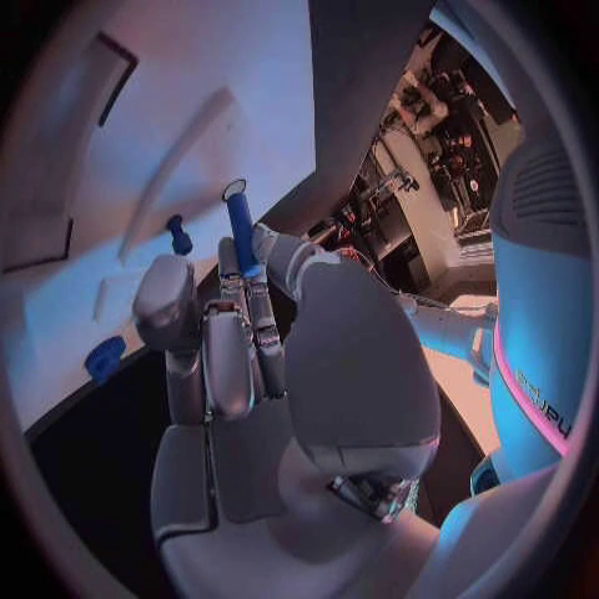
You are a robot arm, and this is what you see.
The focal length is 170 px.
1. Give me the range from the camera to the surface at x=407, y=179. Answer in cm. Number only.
109.4
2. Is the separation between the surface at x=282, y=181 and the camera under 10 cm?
No.
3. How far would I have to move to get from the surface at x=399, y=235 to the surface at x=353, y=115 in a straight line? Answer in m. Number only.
1.402
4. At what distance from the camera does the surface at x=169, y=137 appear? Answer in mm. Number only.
50
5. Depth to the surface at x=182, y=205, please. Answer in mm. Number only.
91
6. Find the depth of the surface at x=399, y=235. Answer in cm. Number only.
123.6
